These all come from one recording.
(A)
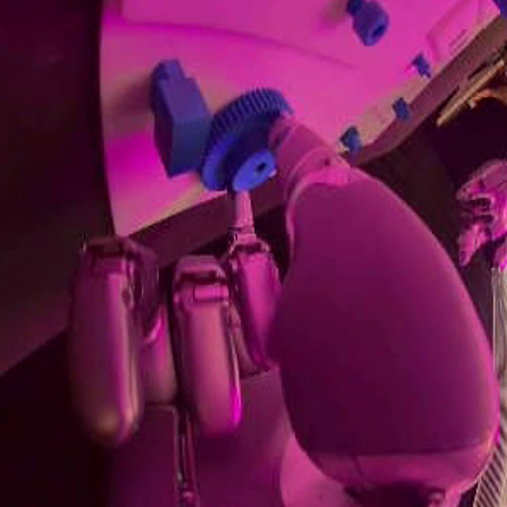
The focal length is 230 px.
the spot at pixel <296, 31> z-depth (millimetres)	65
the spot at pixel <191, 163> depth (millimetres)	75
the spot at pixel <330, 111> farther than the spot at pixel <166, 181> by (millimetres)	43
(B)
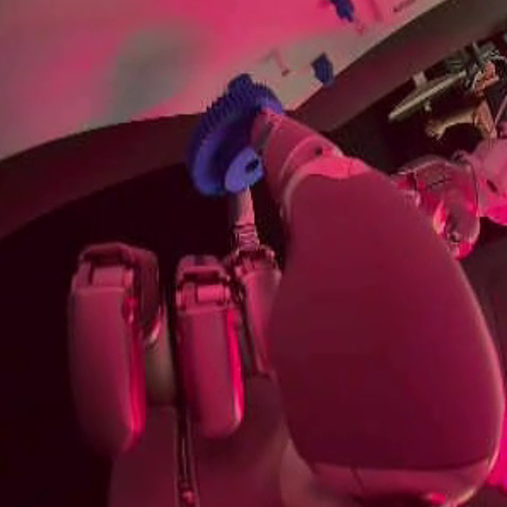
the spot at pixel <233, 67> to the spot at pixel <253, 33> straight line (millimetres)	32
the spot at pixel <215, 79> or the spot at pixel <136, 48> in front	spot at pixel <136, 48>
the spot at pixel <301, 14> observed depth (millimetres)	129
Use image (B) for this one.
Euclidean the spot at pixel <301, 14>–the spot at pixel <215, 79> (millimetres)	77
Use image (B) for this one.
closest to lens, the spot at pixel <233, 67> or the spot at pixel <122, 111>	spot at pixel <122, 111>
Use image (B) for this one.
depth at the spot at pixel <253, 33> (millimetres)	132
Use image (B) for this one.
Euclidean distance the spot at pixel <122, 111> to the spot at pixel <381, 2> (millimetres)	213
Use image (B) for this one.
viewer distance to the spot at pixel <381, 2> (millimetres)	123
